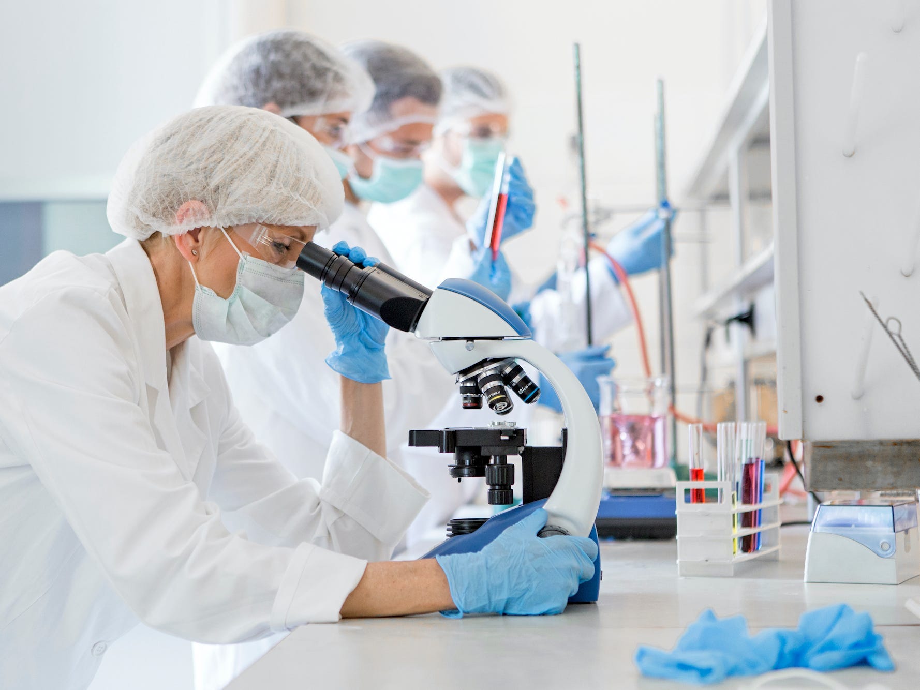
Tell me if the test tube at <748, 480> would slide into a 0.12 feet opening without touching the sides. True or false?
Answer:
true
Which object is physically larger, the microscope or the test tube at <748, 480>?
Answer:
microscope
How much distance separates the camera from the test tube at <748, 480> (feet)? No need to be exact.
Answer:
5
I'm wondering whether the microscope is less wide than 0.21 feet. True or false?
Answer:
false
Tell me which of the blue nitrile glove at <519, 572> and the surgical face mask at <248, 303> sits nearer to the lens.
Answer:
blue nitrile glove
